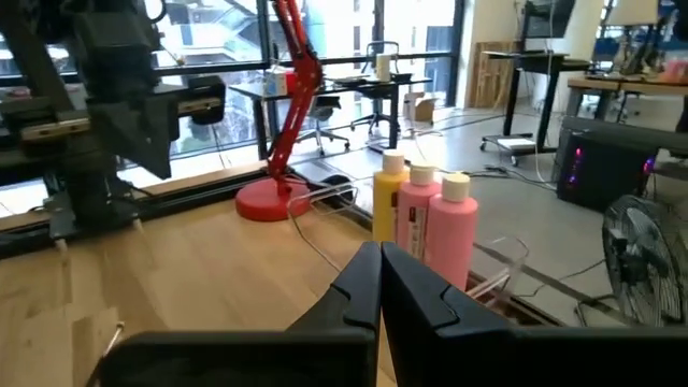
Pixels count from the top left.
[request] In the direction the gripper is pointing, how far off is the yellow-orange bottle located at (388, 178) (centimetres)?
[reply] 30.8 centimetres
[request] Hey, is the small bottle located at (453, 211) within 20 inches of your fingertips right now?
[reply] Yes
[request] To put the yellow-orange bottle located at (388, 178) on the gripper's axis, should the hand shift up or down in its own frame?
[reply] Down
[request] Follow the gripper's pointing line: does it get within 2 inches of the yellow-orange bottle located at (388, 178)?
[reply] No
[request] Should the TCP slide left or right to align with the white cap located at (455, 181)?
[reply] Right
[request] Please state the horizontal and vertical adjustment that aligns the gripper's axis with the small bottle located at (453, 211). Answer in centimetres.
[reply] Right by 9.0 centimetres / down by 8.2 centimetres
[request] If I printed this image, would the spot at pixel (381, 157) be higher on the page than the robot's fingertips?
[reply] Yes
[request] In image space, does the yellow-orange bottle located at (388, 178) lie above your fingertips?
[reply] Yes
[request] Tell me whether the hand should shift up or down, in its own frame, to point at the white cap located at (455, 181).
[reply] Down
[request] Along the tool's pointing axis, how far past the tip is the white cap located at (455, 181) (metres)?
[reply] 0.232 metres
